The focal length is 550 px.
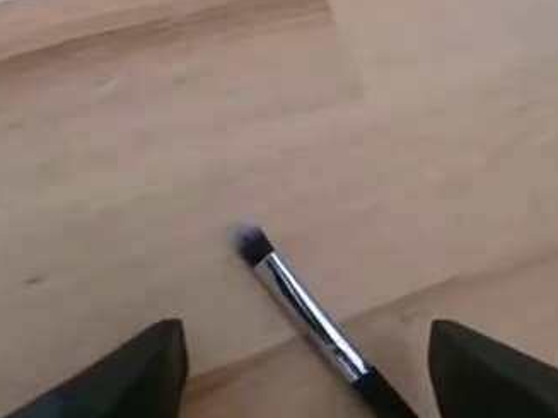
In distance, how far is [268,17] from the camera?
132mm

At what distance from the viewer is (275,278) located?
0.11 m

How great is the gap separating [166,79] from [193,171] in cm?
2.2

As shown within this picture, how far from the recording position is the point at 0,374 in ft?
0.32

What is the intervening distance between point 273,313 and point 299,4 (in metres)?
0.07

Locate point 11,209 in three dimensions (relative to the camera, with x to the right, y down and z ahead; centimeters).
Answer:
(-5.3, 0.0, 10.7)

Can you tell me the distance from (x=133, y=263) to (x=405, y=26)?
8.6 cm

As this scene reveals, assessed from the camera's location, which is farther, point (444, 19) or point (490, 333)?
point (444, 19)

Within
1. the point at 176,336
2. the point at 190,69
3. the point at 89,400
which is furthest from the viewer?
the point at 190,69

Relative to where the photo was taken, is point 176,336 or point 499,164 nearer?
point 176,336

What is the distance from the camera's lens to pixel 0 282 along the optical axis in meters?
0.10

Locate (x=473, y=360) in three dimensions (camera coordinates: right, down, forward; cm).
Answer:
(3.1, 2.4, 8.7)

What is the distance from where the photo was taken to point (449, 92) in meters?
0.14

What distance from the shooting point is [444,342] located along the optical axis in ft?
0.32

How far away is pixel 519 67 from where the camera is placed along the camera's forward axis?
14.1cm

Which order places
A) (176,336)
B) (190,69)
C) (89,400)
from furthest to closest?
(190,69)
(176,336)
(89,400)

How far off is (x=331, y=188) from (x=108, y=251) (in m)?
0.05

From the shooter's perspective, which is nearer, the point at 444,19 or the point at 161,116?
the point at 161,116

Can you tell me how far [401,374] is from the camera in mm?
113

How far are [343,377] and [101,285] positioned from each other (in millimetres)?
52

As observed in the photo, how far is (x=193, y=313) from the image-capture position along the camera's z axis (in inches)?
4.26

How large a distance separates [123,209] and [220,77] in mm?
37

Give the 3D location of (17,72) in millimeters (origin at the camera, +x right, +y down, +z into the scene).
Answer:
(-55, -29, 116)
